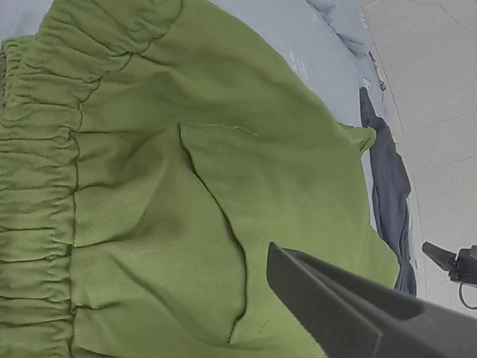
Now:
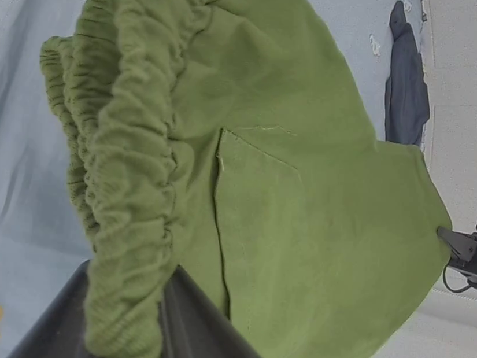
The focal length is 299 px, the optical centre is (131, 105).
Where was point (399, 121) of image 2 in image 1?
[391, 230]
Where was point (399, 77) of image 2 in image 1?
[382, 181]
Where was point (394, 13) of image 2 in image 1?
[364, 110]
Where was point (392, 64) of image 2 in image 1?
[373, 170]
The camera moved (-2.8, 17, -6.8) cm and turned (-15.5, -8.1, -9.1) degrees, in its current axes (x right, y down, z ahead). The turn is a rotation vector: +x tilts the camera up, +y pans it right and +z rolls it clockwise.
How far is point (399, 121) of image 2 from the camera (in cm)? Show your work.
Same point in image 1: (391, 230)
Lens distortion: too large to triangulate
Depth by eye: about 48.4 cm
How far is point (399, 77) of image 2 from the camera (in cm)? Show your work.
Same point in image 1: (382, 181)
Lens distortion: too large to triangulate
Depth by eye: about 50.8 cm
